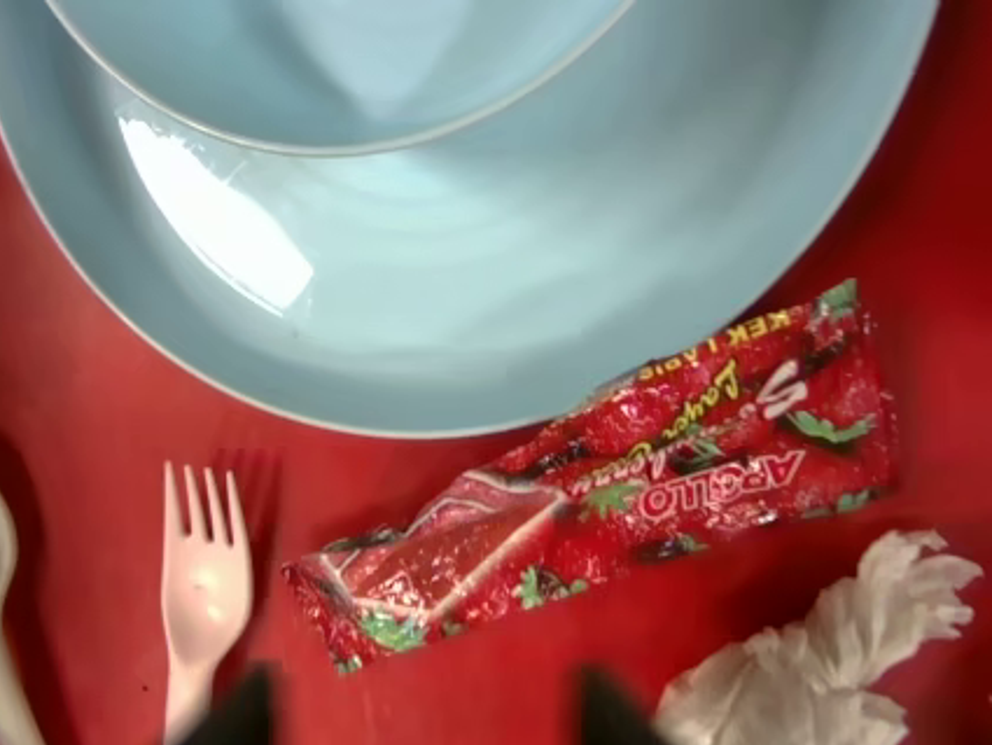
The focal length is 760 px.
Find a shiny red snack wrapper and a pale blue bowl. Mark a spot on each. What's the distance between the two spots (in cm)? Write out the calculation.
Shiny red snack wrapper: at (729, 442), depth ≈ 15.5 cm
Pale blue bowl: at (409, 293), depth ≈ 17.0 cm
Offset in the image plane ≈ 7.4 cm
Depth offset = 17.0 - 15.5 = 1.5 cm
Straight-line distance = √(offset in the image plane² + depth offset²) = √(7.4² + 1.5²) = 7.6 cm
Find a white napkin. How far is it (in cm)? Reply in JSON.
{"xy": [771, 722], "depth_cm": 15.3}
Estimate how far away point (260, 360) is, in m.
0.17
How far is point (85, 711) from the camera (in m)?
0.21
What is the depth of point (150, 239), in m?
0.18
